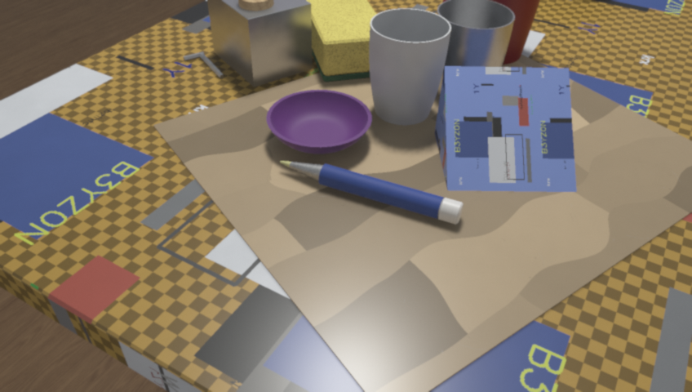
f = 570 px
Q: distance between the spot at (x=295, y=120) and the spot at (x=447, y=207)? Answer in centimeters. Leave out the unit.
15.6

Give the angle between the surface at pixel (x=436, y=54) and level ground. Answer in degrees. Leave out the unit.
88

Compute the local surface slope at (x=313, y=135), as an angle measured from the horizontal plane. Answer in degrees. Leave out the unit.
0

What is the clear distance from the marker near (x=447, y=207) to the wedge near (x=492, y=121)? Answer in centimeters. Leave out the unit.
2.3

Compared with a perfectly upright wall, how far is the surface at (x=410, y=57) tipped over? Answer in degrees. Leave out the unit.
1

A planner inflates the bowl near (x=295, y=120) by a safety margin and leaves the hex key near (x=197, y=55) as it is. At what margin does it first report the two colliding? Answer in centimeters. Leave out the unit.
9.2

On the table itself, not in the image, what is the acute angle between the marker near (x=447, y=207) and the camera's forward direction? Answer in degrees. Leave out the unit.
68

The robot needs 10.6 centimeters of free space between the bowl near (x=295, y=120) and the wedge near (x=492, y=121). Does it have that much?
no

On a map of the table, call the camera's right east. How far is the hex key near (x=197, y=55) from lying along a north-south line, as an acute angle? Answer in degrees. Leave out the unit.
34

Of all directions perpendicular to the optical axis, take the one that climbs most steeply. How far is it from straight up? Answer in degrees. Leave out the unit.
40

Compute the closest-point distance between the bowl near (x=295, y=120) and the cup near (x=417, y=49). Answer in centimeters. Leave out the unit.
1.4

